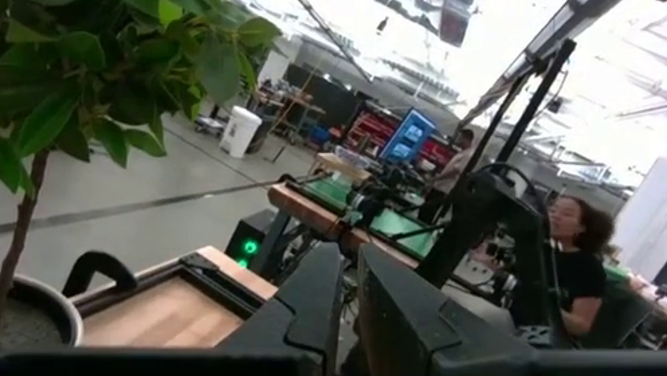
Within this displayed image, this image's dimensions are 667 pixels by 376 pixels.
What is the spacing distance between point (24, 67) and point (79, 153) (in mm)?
76

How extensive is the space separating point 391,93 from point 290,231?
3.40m

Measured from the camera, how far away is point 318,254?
96 mm

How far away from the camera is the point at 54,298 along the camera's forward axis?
38.0cm

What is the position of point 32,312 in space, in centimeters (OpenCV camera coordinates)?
(-26.8, 11.1, 37.2)

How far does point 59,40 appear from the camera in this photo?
0.631 ft

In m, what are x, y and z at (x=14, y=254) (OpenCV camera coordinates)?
(-0.234, 0.049, 0.305)

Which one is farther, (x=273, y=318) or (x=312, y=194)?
(x=312, y=194)

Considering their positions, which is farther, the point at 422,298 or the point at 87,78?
the point at 87,78

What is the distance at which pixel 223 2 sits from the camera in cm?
24.7

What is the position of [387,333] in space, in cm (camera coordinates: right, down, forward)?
(1.0, 2.6, 7.8)

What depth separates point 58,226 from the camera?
2.49 metres

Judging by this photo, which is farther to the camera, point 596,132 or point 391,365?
point 596,132

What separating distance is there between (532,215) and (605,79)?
4763 mm

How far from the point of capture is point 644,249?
435.1 cm

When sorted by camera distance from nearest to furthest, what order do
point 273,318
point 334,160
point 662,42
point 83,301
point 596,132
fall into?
point 273,318 < point 83,301 < point 334,160 < point 662,42 < point 596,132

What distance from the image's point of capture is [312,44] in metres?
5.37

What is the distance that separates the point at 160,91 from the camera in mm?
249

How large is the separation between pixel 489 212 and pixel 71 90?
0.56 m

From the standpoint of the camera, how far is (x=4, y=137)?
226mm

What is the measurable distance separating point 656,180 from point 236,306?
498.8 cm

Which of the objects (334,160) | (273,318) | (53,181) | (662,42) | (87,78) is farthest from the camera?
(662,42)

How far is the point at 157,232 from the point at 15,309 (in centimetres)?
283.9
